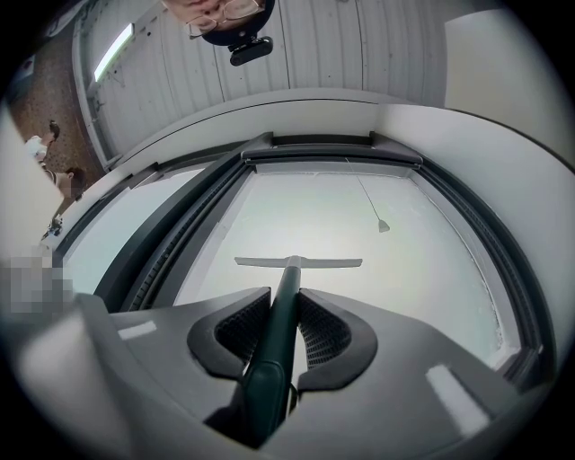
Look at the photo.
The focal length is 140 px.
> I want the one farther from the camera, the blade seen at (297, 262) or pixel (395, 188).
pixel (395, 188)
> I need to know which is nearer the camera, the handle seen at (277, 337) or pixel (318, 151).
handle seen at (277, 337)
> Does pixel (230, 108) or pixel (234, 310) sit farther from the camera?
pixel (230, 108)
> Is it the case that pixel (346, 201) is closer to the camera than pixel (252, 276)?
No.
